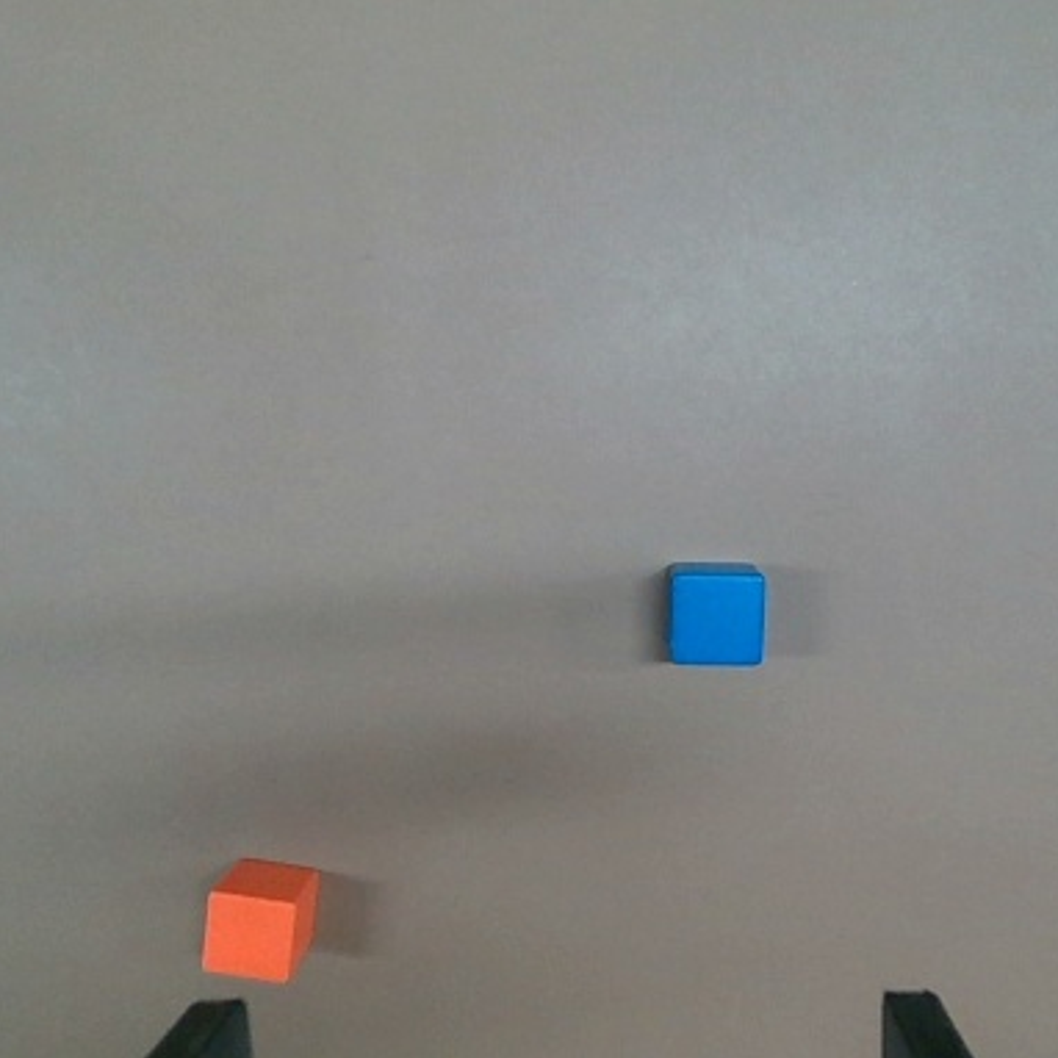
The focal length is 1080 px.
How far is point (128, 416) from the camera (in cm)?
59.8
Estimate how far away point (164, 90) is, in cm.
56.7
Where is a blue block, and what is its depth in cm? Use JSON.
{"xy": [715, 602], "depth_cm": 56.8}
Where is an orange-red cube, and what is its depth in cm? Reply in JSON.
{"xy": [264, 901], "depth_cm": 60.1}
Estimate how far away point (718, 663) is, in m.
0.57
